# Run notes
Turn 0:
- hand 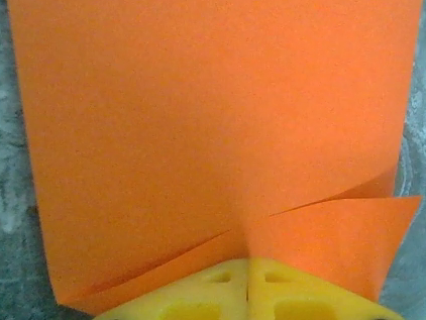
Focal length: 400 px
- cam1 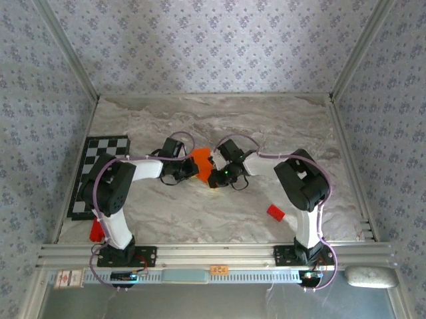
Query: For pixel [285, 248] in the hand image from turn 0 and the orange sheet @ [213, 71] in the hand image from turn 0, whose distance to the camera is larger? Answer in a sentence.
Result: As for pixel [285, 248] in the hand image from turn 0 and the orange sheet @ [213, 71] in the hand image from turn 0, the farther away is pixel [285, 248] in the hand image from turn 0.
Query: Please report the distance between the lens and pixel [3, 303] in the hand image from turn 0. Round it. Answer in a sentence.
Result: The z-distance from the camera to pixel [3, 303] in the hand image from turn 0 is 0.07 m.
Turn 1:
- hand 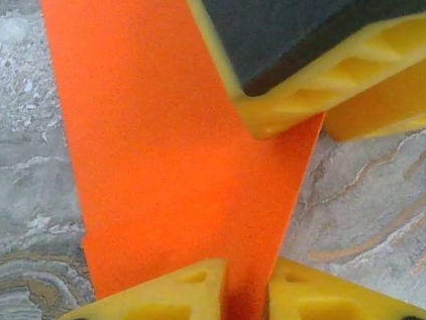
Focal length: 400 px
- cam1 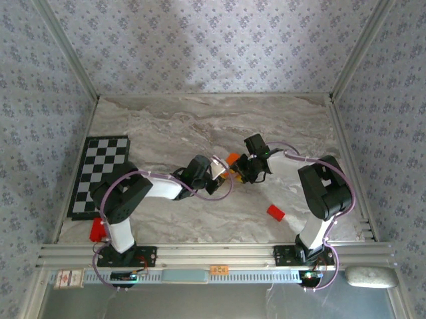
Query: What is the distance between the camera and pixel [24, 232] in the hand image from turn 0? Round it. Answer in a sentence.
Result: Measured from the camera, pixel [24, 232] in the hand image from turn 0 is 0.06 m away.
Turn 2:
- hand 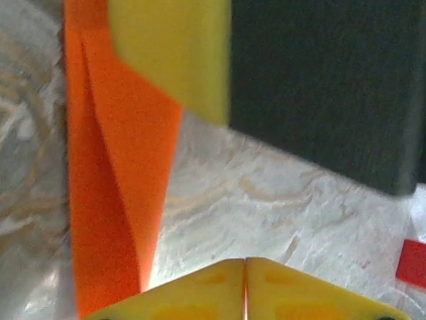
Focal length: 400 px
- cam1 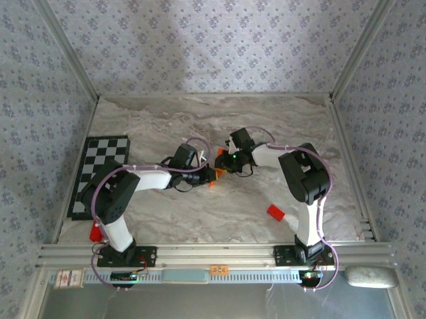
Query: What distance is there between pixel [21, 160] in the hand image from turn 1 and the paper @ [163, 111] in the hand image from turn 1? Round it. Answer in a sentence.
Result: distance from pixel [21, 160] in the hand image from turn 1 to the paper @ [163, 111] in the hand image from turn 1 is roughly 0.05 m
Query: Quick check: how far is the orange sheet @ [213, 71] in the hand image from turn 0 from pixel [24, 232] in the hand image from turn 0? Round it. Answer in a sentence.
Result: Going straight from the orange sheet @ [213, 71] in the hand image from turn 0 to pixel [24, 232] in the hand image from turn 0 covers 0.04 m.
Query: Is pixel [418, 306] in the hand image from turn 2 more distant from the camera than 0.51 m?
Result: No.
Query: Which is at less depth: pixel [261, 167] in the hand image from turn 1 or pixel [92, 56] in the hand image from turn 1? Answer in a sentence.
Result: Between pixel [261, 167] in the hand image from turn 1 and pixel [92, 56] in the hand image from turn 1, the one closer to the camera is pixel [261, 167] in the hand image from turn 1.
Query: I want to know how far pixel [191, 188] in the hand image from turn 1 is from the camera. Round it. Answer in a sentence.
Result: In camera coordinates, pixel [191, 188] in the hand image from turn 1 has a depth of 0.12 m.
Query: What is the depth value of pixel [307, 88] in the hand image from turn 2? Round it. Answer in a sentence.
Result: Seen from the camera, pixel [307, 88] in the hand image from turn 2 lies at a depth of 0.06 m.
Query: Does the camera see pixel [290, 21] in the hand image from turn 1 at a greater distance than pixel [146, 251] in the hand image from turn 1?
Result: No.
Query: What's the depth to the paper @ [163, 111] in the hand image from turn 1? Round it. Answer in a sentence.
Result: The paper @ [163, 111] in the hand image from turn 1 appears at a camera distance of 0.13 m.
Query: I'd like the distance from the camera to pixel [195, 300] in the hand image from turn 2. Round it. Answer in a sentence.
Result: The depth of pixel [195, 300] in the hand image from turn 2 is 0.07 m.
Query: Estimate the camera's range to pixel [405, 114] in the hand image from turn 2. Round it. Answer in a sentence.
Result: Looking through the camera, pixel [405, 114] in the hand image from turn 2 is about 0.06 m away.
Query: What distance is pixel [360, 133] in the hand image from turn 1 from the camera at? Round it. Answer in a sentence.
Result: The distance from the camera to pixel [360, 133] in the hand image from turn 1 is 0.11 m.
